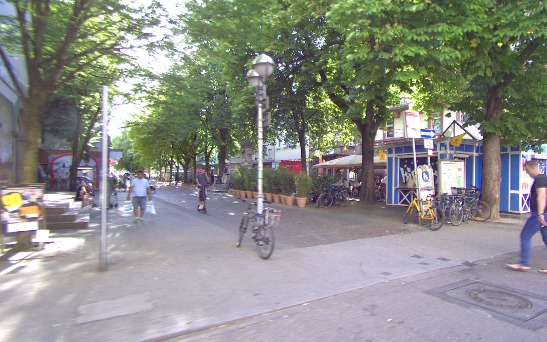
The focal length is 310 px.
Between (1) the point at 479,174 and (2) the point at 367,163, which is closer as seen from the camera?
(1) the point at 479,174

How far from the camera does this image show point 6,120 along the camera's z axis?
1269 centimetres

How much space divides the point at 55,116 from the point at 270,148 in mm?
30129

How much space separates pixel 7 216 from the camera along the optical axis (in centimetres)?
592

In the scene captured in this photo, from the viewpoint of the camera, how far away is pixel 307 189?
1571cm

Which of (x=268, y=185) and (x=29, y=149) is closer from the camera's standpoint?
(x=29, y=149)

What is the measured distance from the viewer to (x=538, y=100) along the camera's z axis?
354 inches

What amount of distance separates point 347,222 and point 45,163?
28.6m

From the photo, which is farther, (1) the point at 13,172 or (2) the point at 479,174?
(1) the point at 13,172

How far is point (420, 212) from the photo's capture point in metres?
9.31

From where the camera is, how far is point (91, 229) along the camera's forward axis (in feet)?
27.2

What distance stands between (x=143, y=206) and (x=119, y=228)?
1.96m

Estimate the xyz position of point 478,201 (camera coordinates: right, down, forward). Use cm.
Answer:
(775, 110, 1151)

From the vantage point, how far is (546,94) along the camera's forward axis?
9792 mm

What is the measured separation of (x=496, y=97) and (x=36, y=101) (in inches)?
505

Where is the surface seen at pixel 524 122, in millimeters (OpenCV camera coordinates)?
(9072, -1683, 10993)

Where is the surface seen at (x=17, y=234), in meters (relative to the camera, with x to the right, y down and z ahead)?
(-4.94, 1.17, 6.07)

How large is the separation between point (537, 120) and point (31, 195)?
573 inches

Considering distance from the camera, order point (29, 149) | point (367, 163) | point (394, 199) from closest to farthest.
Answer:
1. point (29, 149)
2. point (394, 199)
3. point (367, 163)

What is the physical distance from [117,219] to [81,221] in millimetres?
1625

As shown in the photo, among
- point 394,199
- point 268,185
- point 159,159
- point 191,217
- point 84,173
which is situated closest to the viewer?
point 191,217

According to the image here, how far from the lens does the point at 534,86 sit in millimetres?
9103

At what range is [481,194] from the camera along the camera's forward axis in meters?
11.4
